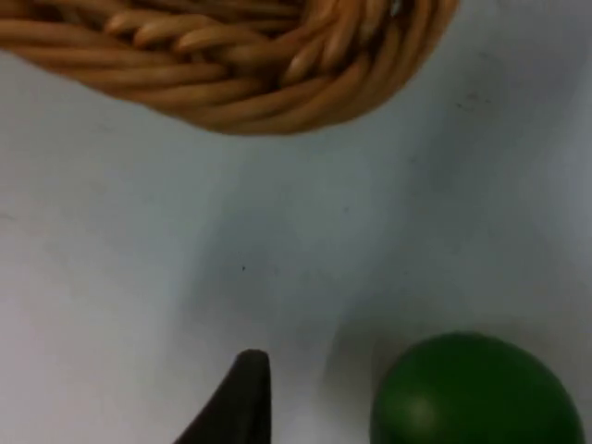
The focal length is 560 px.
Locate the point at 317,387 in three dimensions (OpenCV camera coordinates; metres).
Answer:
(0.006, 0.039, 0.149)

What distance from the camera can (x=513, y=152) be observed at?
0.509ft

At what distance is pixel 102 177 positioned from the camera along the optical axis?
15.3 centimetres

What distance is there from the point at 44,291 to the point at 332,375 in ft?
0.260

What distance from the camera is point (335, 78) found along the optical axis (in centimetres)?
9.1

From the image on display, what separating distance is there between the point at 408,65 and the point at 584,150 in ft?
0.277

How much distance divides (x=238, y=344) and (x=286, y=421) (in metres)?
0.024

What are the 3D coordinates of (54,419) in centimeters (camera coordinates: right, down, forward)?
(-6.2, 4.7, 14.7)

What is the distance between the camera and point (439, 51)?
0.516 ft

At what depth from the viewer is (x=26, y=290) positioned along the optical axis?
0.493 ft

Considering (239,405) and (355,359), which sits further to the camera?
(355,359)

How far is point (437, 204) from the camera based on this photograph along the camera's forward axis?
0.504 feet

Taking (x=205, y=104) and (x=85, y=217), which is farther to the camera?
(x=85, y=217)

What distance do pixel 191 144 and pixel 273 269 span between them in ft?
0.134

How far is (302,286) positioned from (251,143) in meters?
0.041

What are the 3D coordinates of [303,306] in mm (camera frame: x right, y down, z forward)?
(2, 18, 151)

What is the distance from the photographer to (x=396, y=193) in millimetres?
154

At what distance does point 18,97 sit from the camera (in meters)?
0.155

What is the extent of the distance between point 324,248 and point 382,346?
0.030m

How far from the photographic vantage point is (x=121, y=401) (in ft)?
0.486

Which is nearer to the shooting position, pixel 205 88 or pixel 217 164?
pixel 205 88
